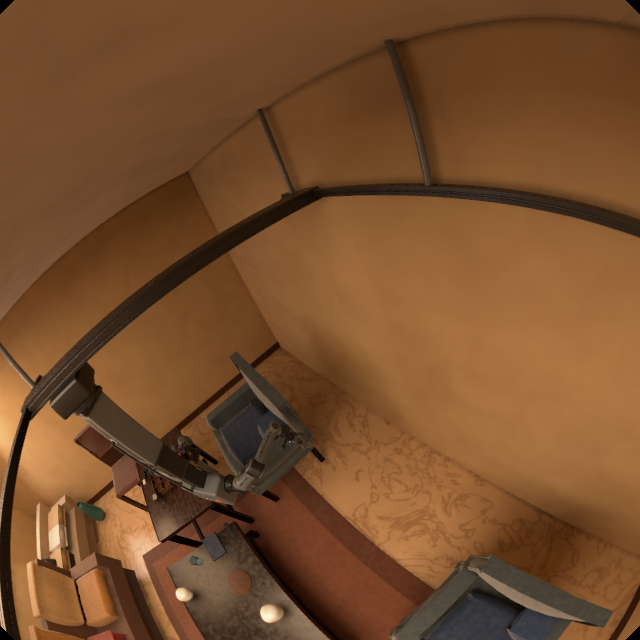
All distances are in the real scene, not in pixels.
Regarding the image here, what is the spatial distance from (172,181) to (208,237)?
86.9 centimetres

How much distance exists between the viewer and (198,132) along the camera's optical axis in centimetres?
103.2

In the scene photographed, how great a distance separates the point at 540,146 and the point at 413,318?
109.1 cm

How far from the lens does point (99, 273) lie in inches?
90.33

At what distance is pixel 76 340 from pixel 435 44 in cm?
391.5

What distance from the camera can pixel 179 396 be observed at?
11.207 ft

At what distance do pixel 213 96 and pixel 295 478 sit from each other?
3.111m

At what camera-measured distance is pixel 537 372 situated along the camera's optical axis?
36.28 inches

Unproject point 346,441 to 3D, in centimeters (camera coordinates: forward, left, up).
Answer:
(272.7, -29.2, -134.1)

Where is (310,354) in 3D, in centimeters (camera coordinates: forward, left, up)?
(335.6, 12.0, -43.7)

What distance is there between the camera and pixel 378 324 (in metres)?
1.742

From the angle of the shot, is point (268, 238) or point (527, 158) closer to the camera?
point (527, 158)

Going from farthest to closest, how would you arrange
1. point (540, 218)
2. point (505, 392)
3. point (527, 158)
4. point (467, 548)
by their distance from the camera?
point (467, 548)
point (505, 392)
point (540, 218)
point (527, 158)

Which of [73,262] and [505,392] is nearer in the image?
[505,392]

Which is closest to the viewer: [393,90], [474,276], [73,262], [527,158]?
[527,158]

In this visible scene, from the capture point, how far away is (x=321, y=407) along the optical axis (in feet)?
10.472

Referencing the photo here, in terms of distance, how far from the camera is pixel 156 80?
1.077 feet

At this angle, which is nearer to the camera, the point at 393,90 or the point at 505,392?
the point at 393,90

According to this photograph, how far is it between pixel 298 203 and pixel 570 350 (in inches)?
55.39

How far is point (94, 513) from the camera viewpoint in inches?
89.12

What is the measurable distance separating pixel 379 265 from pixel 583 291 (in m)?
0.995

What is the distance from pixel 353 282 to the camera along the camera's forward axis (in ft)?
5.437

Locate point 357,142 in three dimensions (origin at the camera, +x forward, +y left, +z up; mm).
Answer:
(944, -158, 747)
